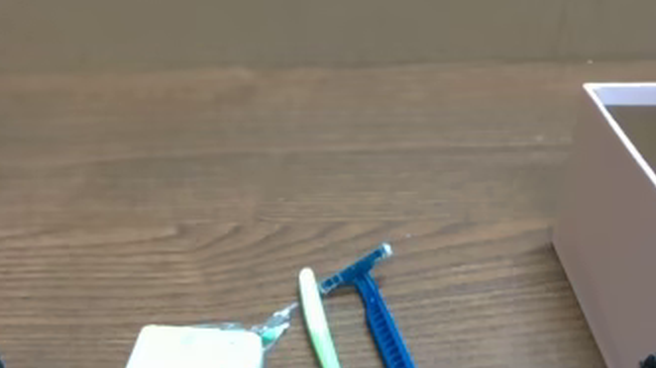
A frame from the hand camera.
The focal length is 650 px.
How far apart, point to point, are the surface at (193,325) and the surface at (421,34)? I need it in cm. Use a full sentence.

As the crow flies, the surface at (193,325) to the surface at (421,34) is 37.2 centimeters.

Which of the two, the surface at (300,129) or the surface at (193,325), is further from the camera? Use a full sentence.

Comparing the surface at (300,129) with the surface at (193,325), the object at greater depth is the surface at (300,129).

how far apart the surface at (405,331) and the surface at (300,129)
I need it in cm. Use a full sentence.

The real-world distance between the surface at (405,331) and the surface at (300,129) is approximately 22.1 centimeters.

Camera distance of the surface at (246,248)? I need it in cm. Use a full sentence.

From the lens, the surface at (246,248) is about 38.4 centimeters away.

